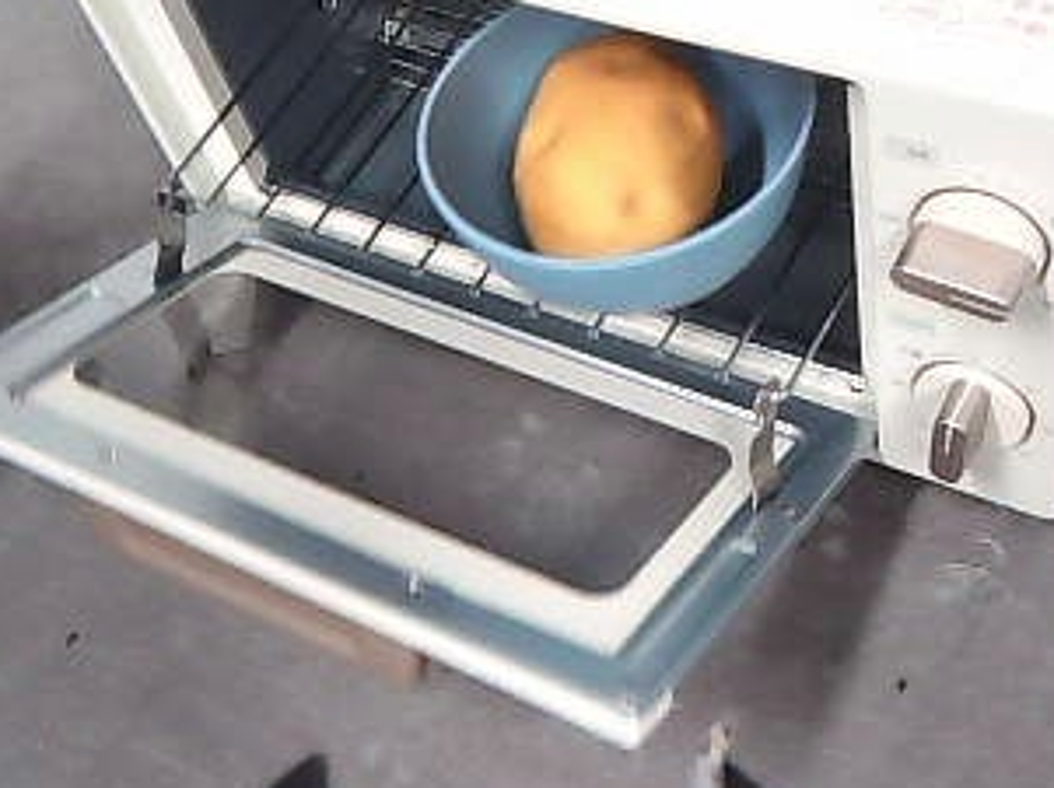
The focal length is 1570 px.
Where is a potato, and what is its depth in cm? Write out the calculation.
Pixel: (621, 145)
Opposite edges: (516, 147), (723, 147)
Span in pixels = 723 - 516 = 207 px
Actual span: about 6.3 cm
Depth = focal length * actual span / span in pixels = 1570 * 6.3 / 207 = 47.8 cm
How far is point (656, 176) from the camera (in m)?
0.469
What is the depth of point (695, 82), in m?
0.482
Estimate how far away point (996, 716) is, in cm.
50.2
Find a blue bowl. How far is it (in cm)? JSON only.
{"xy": [740, 236], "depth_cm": 45.5}
